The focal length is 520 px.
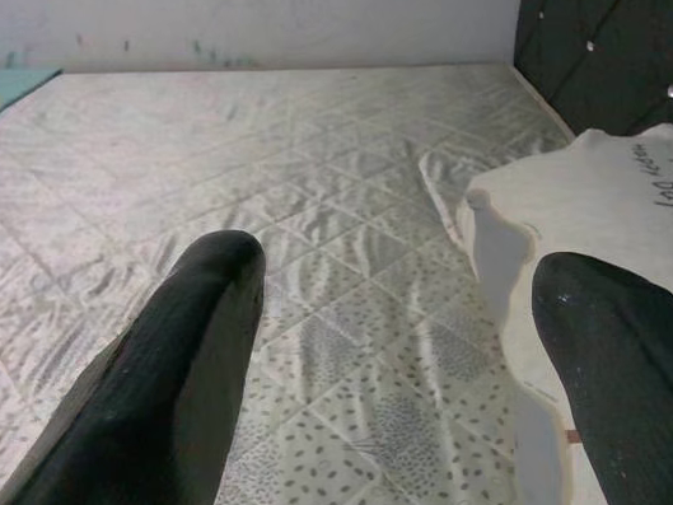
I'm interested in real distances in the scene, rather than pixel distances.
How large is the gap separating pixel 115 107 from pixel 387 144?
62.9 cm

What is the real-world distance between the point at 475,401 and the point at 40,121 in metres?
1.063

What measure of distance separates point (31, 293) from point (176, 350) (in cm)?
72.2

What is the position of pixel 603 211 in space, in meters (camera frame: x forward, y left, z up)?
(0.499, -0.268, 0.041)

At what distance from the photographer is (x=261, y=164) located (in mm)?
940

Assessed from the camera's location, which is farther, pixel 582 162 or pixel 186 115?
pixel 186 115

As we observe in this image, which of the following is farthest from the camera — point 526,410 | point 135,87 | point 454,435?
point 135,87

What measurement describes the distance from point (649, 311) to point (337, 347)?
53.1 centimetres

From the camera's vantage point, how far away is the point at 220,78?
1300mm

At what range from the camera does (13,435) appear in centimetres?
52.0

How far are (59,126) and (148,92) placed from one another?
0.226 metres

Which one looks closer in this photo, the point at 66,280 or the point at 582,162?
the point at 582,162

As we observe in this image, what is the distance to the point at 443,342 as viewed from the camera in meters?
0.595

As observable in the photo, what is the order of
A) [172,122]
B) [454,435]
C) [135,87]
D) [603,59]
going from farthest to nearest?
[135,87] > [172,122] > [603,59] > [454,435]

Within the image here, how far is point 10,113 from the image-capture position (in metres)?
1.156

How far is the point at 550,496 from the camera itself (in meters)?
0.388

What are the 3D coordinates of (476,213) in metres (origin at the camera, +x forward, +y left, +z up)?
(0.652, -0.180, 0.050)

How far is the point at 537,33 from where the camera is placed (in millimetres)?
1130

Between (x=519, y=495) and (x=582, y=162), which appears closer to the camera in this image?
(x=519, y=495)

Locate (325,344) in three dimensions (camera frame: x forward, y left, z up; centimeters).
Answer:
(59.7, 1.2, -10.5)

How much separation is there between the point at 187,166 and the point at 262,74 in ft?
1.565

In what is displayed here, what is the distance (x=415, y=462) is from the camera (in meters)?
0.480

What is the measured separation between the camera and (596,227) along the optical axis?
19.20 inches
